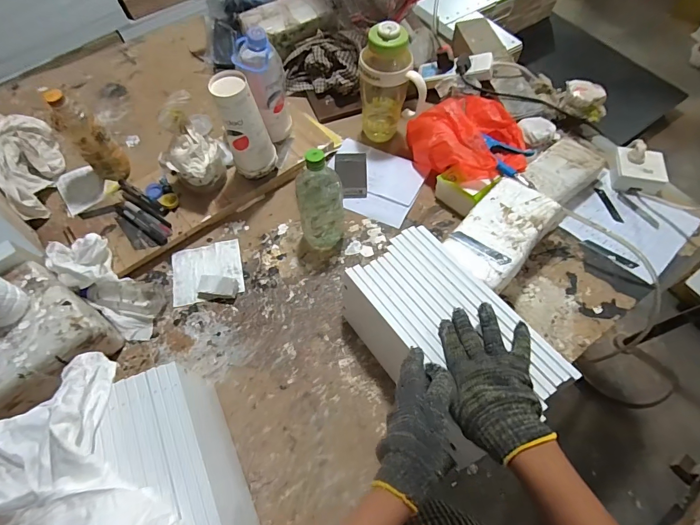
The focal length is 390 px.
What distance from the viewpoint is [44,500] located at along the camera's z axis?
1.285ft

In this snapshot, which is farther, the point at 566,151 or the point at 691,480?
the point at 691,480

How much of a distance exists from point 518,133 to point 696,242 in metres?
0.386

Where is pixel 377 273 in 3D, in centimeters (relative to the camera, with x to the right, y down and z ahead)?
(4.0, 1.6, 57.9)

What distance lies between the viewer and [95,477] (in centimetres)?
41.5

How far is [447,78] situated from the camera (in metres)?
0.937

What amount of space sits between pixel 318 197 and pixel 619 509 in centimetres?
139.7

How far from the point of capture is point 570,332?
25.09 inches

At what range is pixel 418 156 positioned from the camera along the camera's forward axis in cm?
83.9

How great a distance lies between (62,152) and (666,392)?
6.210 ft

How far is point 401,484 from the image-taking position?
1.181 feet

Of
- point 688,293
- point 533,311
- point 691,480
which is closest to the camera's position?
point 533,311

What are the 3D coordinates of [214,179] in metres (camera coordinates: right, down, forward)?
(-0.264, -0.160, 0.763)

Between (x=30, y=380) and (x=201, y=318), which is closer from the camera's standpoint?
(x=30, y=380)

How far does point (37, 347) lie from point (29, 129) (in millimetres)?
547

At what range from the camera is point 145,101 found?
3.139ft

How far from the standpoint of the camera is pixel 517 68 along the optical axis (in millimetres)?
917

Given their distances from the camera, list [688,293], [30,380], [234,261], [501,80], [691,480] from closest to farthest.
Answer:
[30,380]
[234,261]
[501,80]
[691,480]
[688,293]

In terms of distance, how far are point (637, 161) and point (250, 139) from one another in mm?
778

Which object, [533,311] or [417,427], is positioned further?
[533,311]

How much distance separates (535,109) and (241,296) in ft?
2.413

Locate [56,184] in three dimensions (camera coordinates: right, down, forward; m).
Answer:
(-0.614, -0.161, 0.818)

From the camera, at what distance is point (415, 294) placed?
55.6 cm
